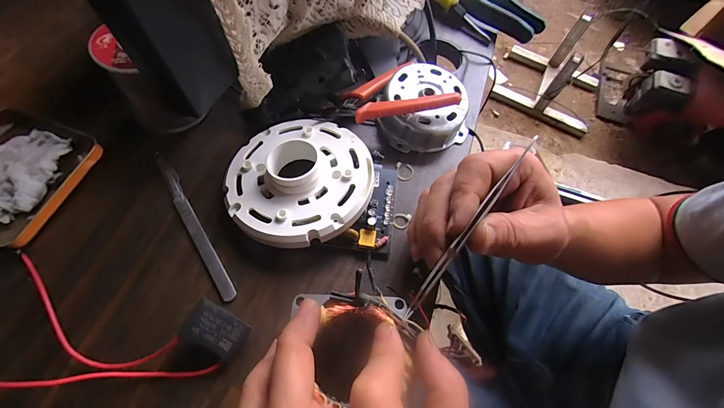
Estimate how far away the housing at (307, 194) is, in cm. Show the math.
Edge pixels: (223, 184), (374, 183)
True span ≈ 11.9 cm
Span in pixels = √((374 - 223)² + (184 - 183)²) = 151 px
Focal length ≈ 320 px
Distance = focal length · true span / span in pixels = 320 · 11.9 / 151 = 25.2 cm
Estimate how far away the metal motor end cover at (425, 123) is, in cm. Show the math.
Edge pixels: (376, 120), (465, 120)
True span ≈ 8.1 cm
Span in pixels = 465 - 376 = 89 px
Distance = focal length · true span / span in pixels = 320 · 8.1 / 89 = 29.1 cm
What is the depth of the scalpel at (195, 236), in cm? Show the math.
Edge pixels: (156, 152), (232, 301)
True span ≈ 12.7 cm
Span in pixels = √((232 - 156)² + (301 - 152)²) = 167 px
Distance = focal length · true span / span in pixels = 320 · 12.7 / 167 = 24.3 cm
